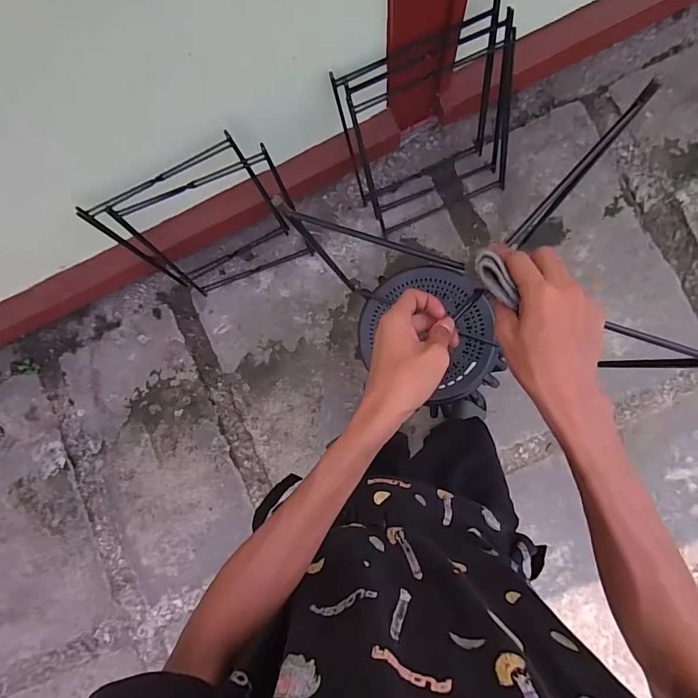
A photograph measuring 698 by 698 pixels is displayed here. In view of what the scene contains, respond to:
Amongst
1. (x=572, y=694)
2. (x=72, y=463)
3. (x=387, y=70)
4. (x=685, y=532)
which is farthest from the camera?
(x=72, y=463)

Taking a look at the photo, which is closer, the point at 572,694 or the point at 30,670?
the point at 572,694

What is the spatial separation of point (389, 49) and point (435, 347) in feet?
3.485

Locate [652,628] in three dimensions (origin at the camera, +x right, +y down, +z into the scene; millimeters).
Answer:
(233, 215, 309)

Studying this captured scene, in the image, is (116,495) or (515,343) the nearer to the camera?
(515,343)

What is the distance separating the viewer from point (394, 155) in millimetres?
1532

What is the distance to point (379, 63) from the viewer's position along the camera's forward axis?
1.090m

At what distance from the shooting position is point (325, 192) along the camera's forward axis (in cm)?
153.1

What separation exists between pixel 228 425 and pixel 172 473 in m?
0.267

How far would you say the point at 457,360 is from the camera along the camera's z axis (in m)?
0.821

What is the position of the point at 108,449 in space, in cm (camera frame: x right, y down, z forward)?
(-90.0, 37.6, 150.9)

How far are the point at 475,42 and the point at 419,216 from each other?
51.2 cm

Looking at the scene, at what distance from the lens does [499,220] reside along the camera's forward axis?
1450mm

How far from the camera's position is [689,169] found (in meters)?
1.381

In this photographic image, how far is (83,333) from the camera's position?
5.252ft

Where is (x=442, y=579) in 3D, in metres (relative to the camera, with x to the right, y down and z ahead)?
(0.087, 0.215, 0.377)

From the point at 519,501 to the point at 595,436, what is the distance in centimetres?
119.2

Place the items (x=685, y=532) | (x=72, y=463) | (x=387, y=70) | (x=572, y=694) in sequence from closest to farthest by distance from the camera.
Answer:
(x=572, y=694) → (x=387, y=70) → (x=685, y=532) → (x=72, y=463)

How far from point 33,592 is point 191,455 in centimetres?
72.2

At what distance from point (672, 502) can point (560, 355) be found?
56.57 inches

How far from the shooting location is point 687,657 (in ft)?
0.967

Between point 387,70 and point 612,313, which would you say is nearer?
point 387,70

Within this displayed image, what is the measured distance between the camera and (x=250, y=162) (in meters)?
1.159
